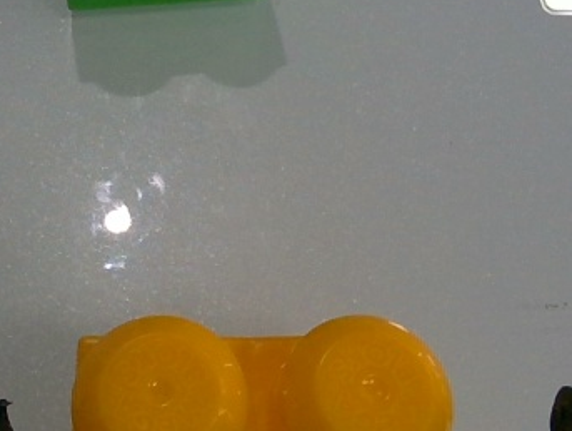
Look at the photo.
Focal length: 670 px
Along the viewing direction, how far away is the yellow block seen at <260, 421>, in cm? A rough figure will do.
10 cm.
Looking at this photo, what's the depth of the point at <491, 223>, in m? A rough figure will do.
0.19 m.
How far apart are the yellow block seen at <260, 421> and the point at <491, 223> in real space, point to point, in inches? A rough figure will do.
4 in.
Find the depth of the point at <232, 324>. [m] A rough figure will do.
0.17 m.
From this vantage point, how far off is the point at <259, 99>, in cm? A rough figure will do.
20 cm.
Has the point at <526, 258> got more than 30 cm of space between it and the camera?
No.
